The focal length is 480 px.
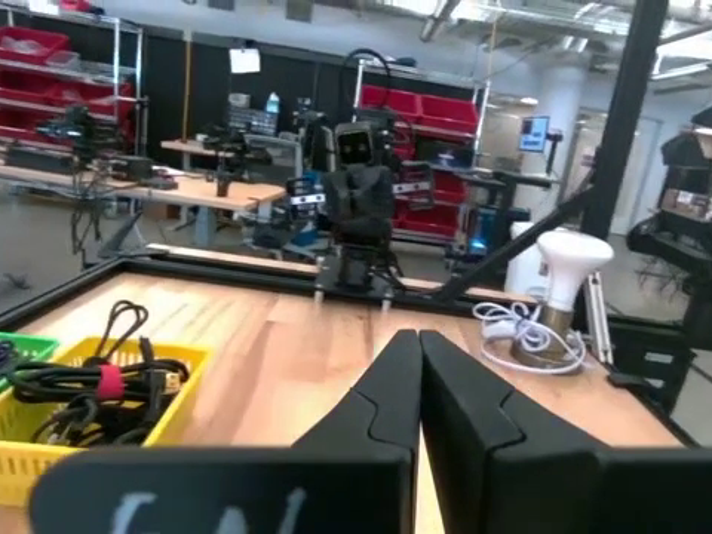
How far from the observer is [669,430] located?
53.3cm

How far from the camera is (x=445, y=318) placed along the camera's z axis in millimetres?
802

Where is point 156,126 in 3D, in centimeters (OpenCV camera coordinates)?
(-204.3, -143.9, 501.8)

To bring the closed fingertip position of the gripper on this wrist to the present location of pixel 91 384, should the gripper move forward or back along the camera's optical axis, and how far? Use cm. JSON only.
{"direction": "forward", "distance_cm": 26.2}

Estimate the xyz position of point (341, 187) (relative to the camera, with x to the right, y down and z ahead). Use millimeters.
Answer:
(-16, -92, 564)

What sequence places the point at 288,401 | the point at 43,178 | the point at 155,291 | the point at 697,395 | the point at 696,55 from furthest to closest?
the point at 696,55
the point at 697,395
the point at 43,178
the point at 155,291
the point at 288,401

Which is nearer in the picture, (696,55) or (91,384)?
(91,384)

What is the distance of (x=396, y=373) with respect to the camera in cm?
8.1

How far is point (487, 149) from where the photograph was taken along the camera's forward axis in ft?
16.151

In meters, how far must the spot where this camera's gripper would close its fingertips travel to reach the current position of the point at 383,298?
0.702

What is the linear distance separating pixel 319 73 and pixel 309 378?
495.4 cm

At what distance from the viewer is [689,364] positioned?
0.821 m

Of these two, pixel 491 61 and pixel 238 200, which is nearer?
pixel 238 200

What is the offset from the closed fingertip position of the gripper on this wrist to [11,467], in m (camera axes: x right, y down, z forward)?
(-0.222, 0.101, 0.186)

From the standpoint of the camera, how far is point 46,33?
4.775 meters

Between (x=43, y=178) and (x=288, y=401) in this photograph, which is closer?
(x=288, y=401)

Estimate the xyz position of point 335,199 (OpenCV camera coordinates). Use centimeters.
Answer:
(-2.3, -8.0, 57.4)

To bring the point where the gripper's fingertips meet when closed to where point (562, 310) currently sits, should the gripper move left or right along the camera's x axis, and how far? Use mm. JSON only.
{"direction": "right", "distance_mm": 276}

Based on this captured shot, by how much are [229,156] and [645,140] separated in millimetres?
4026

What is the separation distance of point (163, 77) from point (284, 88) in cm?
120.3

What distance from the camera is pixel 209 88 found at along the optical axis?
4.974 m

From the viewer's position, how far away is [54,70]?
187.00 inches

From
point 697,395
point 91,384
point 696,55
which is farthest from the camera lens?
point 696,55

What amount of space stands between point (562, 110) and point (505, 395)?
537.1cm

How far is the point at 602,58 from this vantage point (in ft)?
15.290

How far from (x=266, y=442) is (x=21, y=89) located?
574.1 cm

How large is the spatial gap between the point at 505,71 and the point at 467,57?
43.7 cm
